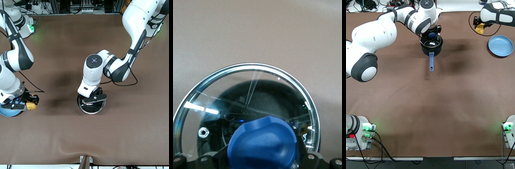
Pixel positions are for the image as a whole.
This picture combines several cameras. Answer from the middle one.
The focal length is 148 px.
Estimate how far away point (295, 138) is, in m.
0.13
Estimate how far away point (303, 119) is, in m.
0.20
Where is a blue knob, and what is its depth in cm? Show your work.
Position in the image: (263, 150)
Edges: (228, 160), (296, 139)
Size in the image = sqrt((296 - 228)^2 + (160 - 139)^2) = 71 px
Actual size ≈ 6.0 cm
Depth = focal length * actual size / size in the image = 148 * 6.0 / 71 = 12.5 cm
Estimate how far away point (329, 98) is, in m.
0.30
